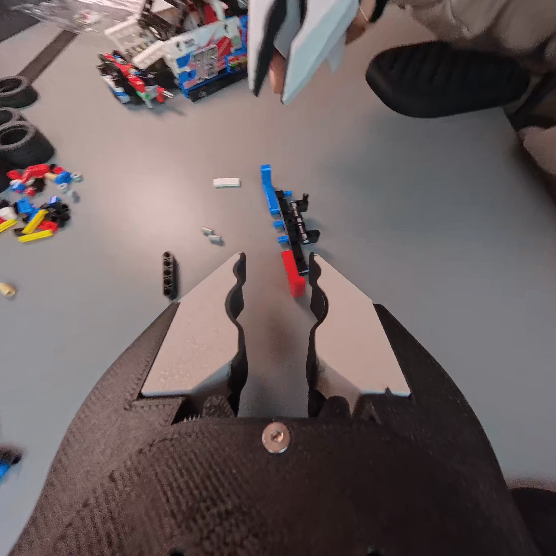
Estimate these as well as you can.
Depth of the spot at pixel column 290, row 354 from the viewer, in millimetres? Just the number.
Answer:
158
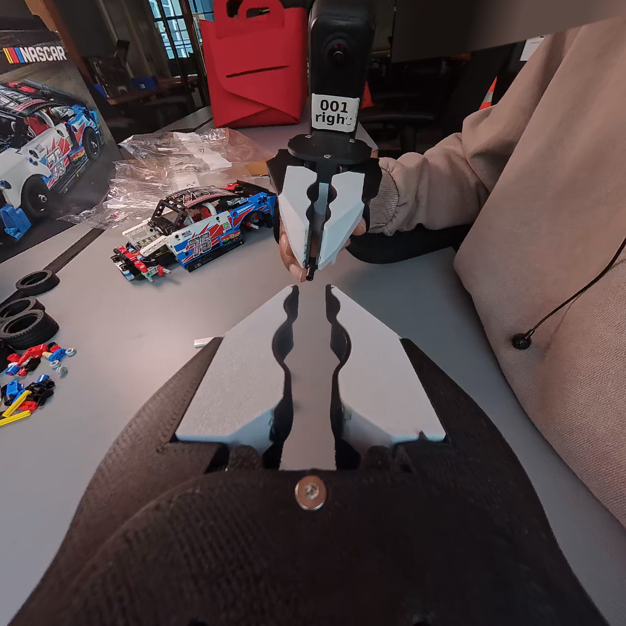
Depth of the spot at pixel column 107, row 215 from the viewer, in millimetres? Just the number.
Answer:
498
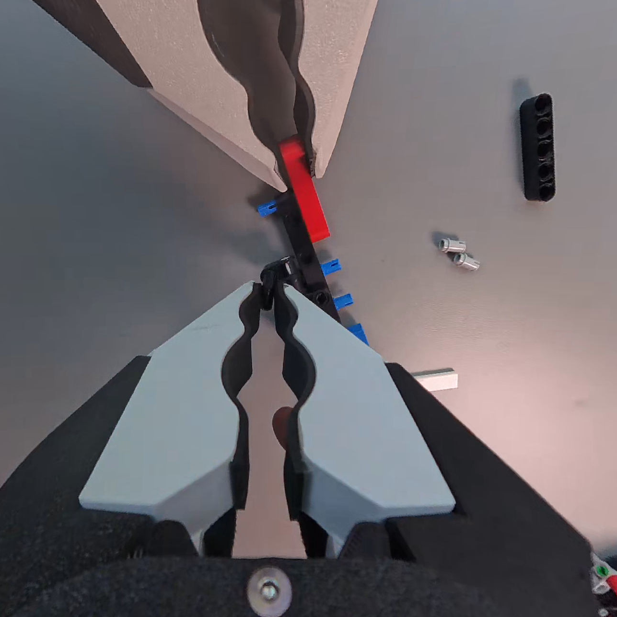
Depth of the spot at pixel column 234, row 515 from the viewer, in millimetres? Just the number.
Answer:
204
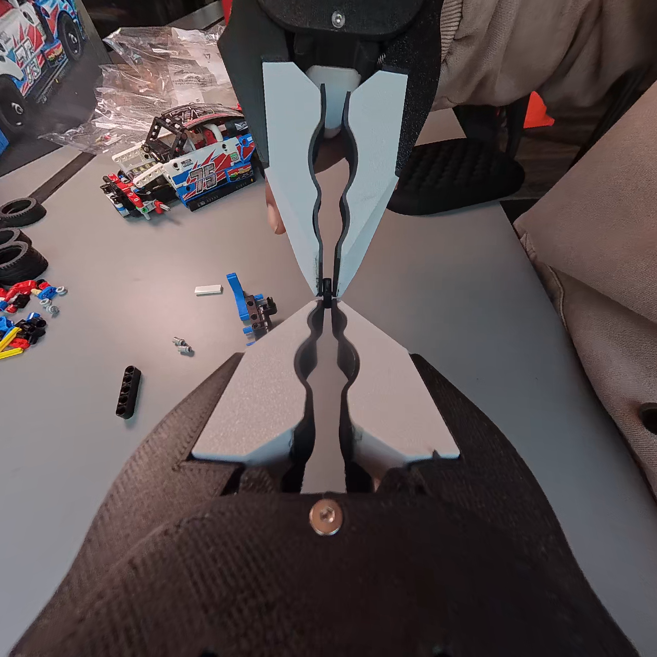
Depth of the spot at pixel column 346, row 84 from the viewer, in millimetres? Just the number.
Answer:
138
